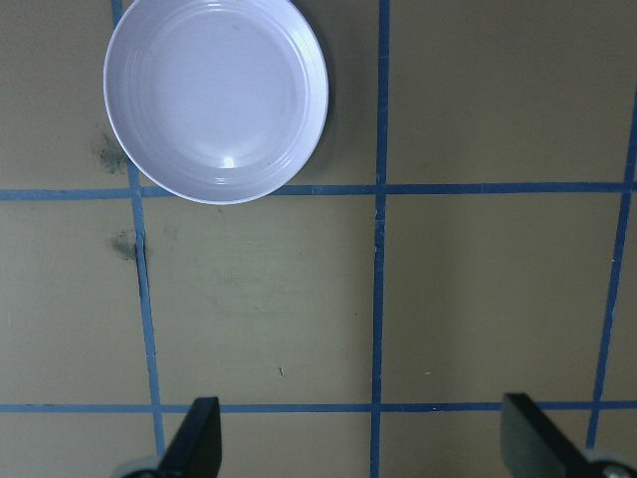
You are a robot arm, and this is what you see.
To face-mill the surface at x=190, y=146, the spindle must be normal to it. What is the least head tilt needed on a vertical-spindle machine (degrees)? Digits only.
6

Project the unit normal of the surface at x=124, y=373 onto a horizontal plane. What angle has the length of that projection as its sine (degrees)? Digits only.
0

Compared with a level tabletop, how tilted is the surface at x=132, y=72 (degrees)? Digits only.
32

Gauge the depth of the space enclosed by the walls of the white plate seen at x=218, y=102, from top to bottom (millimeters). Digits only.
23

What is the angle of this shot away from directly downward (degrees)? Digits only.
13

